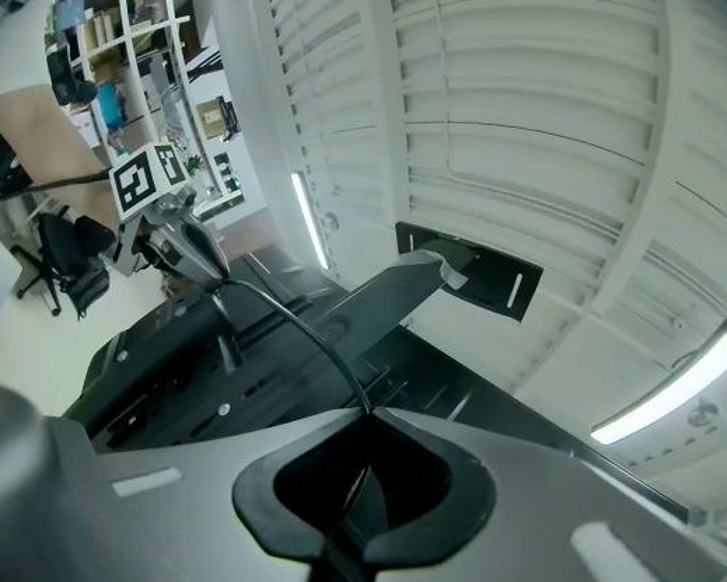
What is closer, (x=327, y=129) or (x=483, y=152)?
(x=483, y=152)

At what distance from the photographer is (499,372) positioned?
1.804 m

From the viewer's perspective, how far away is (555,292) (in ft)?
3.534

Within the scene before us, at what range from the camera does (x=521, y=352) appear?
1.502 m

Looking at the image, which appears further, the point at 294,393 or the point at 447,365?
the point at 447,365

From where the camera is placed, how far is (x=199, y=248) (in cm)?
26.1

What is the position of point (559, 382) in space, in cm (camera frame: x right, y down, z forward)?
(147.9, 66.3, 114.8)

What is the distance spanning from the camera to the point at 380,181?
5.575ft

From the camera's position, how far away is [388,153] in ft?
4.337

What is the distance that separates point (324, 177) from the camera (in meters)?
2.258

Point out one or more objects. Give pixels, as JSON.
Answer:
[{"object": "cable", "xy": [310, 333]}]

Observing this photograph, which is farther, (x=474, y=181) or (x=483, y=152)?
(x=474, y=181)

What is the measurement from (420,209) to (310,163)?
1.559 meters

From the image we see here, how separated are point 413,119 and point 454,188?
543 mm

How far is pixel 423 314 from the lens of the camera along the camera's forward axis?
7.550ft

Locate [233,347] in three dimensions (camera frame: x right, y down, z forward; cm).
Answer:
(-15.9, 6.6, 23.0)

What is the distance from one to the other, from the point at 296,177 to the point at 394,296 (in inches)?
81.37

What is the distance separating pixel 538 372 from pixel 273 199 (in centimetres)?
362.4
